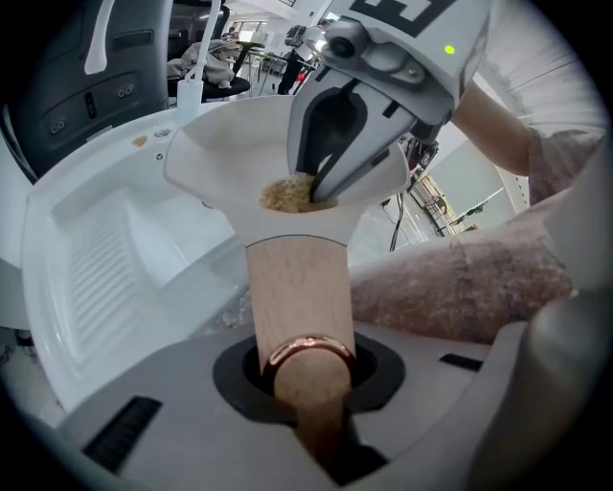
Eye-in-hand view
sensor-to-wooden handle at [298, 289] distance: 0.07 metres
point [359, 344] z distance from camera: 0.06 metres
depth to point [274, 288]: 0.07 metres
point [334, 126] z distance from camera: 0.10 metres
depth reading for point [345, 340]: 0.06 metres
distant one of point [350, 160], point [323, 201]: point [323, 201]
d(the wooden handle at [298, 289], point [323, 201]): 0.09 metres
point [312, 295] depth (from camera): 0.07 metres
